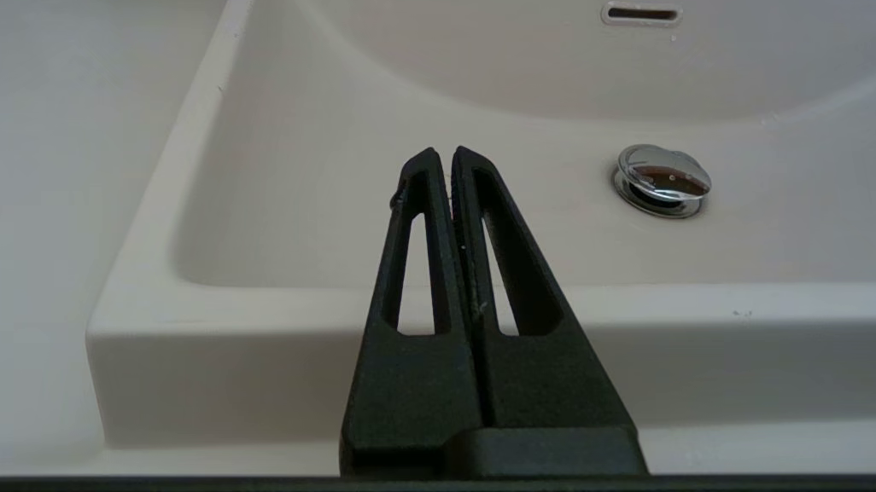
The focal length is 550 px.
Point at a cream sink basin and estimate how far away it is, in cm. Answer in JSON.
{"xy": [398, 45], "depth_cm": 42.3}
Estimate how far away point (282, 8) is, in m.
0.369
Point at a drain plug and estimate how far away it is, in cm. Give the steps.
Position in the image: (659, 179)
Endpoints: (617, 168), (707, 195)
Size in the image = sqrt((707 - 617)**2 + (195 - 168)**2) = 94 px
True size ~ 6.2 cm
Distance from the camera = focal length * true size / size in the image = 550 * 6.2 / 94 = 36.3 cm
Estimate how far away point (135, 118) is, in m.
0.311
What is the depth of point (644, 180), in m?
0.389
